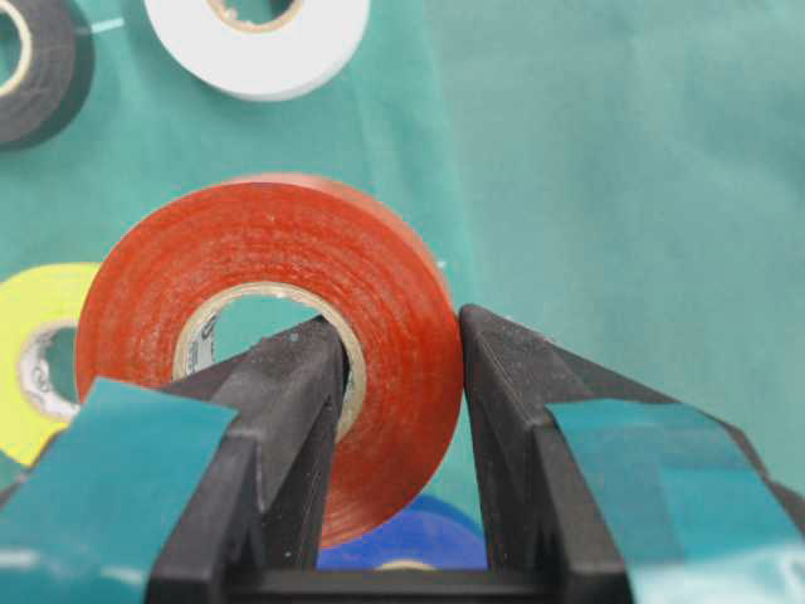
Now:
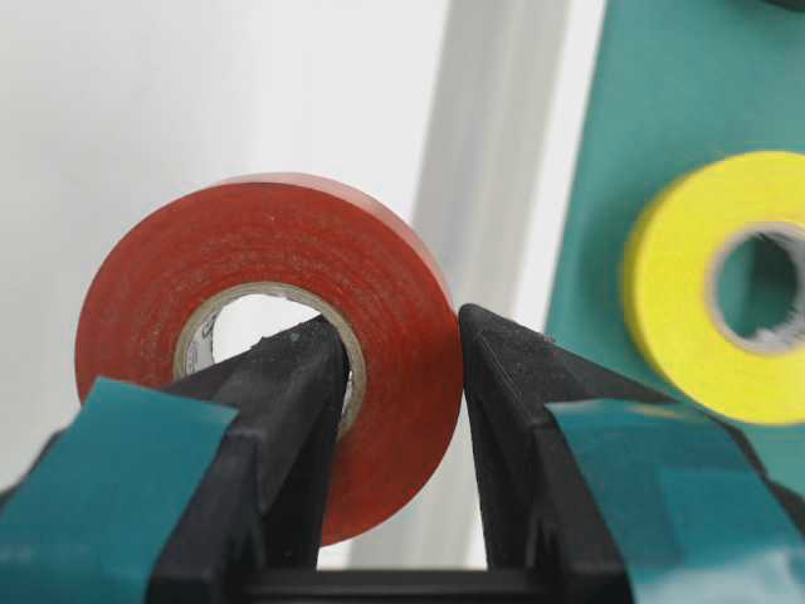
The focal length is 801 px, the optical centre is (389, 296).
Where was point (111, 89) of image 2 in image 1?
out of view
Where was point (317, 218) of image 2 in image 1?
moved
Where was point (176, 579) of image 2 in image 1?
on the gripper
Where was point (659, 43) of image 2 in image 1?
out of view
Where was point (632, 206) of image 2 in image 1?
out of view
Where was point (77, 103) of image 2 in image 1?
out of view
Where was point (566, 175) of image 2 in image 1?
out of view
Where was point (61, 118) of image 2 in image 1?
out of view
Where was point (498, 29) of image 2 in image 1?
out of view
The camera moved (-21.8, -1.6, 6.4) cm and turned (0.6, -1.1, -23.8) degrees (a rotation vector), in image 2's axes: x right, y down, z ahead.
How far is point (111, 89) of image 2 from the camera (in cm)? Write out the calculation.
Same point in image 1: out of view, so can't triangulate
Estimated depth ≈ 24.8 cm
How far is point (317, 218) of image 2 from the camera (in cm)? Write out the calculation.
Same point in image 1: it moved, so can't triangulate
Estimated depth ≈ 11.8 cm
